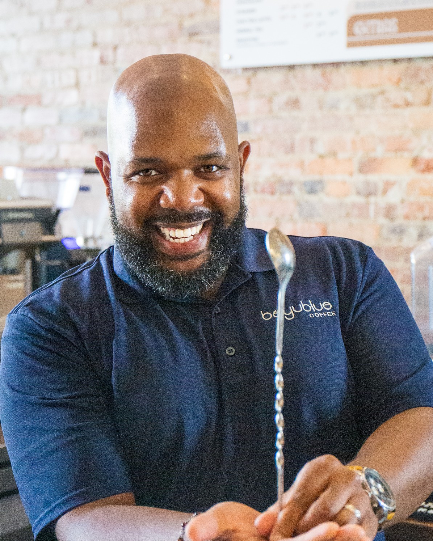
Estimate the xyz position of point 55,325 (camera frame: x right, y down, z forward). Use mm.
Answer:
(-230, 78, 1309)

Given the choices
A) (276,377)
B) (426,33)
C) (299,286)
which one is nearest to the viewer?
(276,377)

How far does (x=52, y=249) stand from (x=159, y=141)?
1.66 m

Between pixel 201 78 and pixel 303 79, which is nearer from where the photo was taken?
pixel 201 78

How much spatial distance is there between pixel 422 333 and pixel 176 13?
1.49 meters

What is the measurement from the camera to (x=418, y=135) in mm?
2714

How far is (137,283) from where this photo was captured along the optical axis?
1.39 metres

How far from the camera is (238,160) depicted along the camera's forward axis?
56.8 inches

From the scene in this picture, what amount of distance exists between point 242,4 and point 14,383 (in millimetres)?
2008

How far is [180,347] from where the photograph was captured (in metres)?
1.33

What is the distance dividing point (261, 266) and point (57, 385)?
386 mm

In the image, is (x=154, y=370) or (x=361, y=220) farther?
(x=361, y=220)

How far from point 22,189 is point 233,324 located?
2.26m

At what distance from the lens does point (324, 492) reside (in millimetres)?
943

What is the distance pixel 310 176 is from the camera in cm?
292

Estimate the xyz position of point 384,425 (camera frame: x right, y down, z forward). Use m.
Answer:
(0.24, 0.22, 1.30)

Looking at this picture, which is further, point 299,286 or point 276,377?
point 299,286

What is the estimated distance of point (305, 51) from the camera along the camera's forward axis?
9.44 ft

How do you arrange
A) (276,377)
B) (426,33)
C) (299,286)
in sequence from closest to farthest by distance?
1. (276,377)
2. (299,286)
3. (426,33)

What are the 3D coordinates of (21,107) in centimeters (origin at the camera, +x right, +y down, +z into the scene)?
(-75, -62, 354)

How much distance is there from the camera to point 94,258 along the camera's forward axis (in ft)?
4.86

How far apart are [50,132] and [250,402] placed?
2370mm

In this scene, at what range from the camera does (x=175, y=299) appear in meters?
1.38
